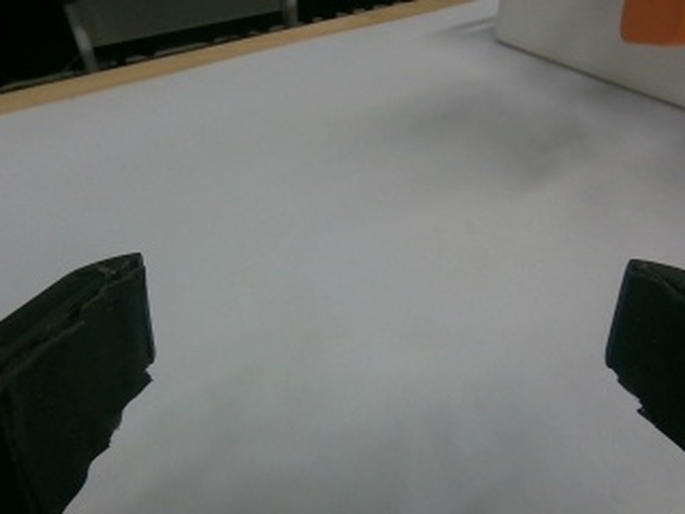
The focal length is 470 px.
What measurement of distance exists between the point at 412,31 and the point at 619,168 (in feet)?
0.919

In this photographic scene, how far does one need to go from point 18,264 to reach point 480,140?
0.286 m

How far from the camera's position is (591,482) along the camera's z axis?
0.156 meters

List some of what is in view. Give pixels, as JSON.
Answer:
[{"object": "case", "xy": [666, 18]}]

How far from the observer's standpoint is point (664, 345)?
0.259 feet

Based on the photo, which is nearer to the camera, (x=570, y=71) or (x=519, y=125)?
(x=519, y=125)

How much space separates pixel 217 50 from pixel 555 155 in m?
0.371

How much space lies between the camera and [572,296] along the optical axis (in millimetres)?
218

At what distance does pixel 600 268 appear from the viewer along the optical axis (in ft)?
0.758

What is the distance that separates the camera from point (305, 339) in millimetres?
199

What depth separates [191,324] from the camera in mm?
204

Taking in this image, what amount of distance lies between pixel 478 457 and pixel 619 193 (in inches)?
7.70

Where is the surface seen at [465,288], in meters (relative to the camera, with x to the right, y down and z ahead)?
(0.058, 0.015, 0.221)

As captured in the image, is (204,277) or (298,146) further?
(298,146)

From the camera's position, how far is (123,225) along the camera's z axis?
0.252 metres

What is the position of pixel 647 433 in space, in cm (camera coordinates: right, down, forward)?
(11.1, 6.4, 16.9)

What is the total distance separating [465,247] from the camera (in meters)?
0.242

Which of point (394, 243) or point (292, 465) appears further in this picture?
point (394, 243)
